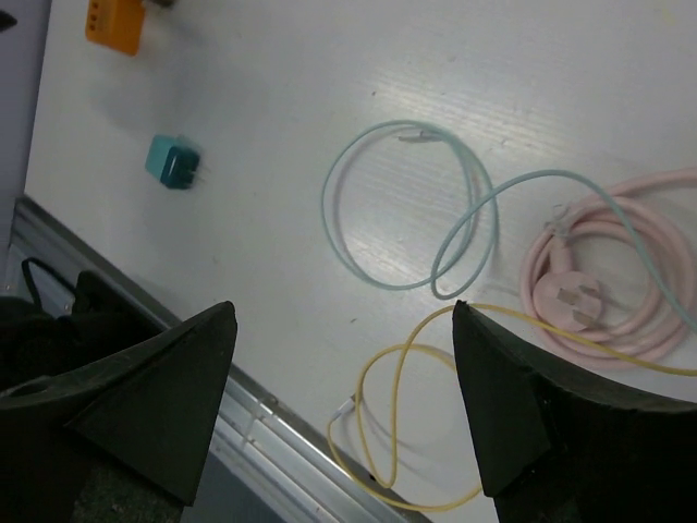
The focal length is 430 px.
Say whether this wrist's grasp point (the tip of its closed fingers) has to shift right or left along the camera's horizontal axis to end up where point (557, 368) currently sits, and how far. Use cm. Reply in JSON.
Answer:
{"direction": "right", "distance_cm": 4.6}

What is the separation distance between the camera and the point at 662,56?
0.783ft

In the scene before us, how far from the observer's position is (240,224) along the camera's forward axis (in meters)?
0.408

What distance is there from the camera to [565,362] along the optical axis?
9.2cm

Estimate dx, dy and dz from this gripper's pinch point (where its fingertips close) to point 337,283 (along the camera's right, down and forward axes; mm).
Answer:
(-11, 2, 209)

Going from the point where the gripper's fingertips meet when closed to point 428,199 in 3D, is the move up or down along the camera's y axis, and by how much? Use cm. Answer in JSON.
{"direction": "up", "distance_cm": 6.2}

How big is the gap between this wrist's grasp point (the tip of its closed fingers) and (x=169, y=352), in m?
0.063

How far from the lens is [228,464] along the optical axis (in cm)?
43.9

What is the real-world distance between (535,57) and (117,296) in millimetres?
490

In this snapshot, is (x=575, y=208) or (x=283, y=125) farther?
(x=283, y=125)

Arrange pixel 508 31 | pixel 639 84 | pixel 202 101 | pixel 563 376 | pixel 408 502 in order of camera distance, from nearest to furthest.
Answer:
pixel 563 376, pixel 639 84, pixel 508 31, pixel 408 502, pixel 202 101

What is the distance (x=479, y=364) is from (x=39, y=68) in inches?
27.74

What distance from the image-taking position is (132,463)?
84mm

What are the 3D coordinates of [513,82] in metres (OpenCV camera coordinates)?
(0.103, -0.116, 0.279)

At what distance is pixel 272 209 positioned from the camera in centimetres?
38.7

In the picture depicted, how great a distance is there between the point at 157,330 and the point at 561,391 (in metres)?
0.475

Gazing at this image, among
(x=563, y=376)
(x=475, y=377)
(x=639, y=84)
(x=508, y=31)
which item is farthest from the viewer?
(x=508, y=31)

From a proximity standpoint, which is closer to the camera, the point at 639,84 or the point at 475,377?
the point at 475,377

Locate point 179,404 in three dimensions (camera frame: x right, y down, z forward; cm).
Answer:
(-4.4, 3.6, 10.4)

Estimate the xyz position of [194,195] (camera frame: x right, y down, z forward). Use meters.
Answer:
(-0.166, -0.065, 0.436)

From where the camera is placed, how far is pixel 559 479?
68mm

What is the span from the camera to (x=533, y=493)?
3.09 inches

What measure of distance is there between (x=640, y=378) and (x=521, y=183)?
140 millimetres

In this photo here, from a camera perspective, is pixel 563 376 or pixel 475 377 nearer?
pixel 563 376

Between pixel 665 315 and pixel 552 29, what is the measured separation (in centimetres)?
18.6

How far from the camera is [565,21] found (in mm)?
261

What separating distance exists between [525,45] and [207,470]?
0.487 meters
